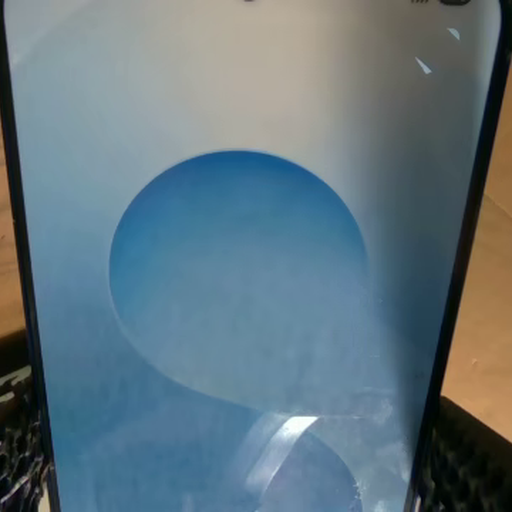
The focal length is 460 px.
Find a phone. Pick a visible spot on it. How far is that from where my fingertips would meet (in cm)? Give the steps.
Where the fingertips would meet: pixel (232, 420), depth ~ 9.5 cm
Phone: pixel (251, 137), depth ~ 6.9 cm
Ahead = object depth - fingertip depth = 6.9 - 9.5 = -2.6 cm
Right of the fingertips ~ 0.3 cm
Down from the fingertips ~ -5.2 cm
Straight-line distance = sqrt(ahead**2 + right**2 + down**2) = sqrt((-2.6)**2 + 0.3**2 + (-5.2)**2) = 5.8 cm
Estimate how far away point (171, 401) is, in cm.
8.3
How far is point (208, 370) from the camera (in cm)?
8.1
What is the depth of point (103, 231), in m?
0.074
